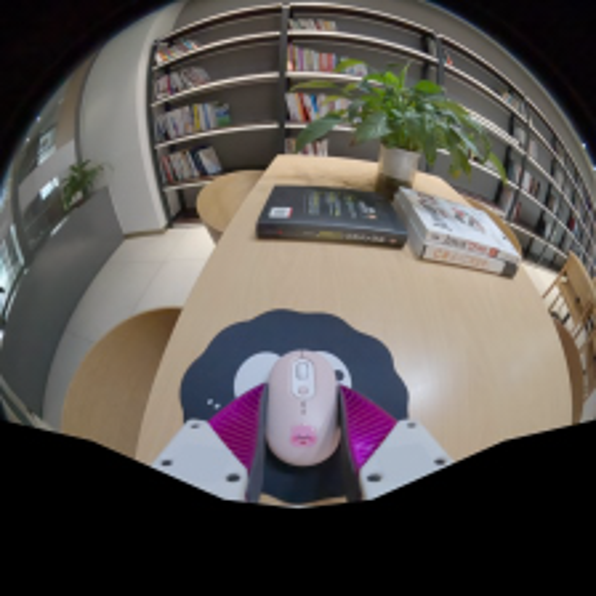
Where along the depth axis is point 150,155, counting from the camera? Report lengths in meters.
1.36
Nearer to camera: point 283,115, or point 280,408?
point 280,408
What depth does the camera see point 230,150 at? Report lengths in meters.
1.68
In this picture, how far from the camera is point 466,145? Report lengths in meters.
0.26
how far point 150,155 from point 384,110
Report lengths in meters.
1.93
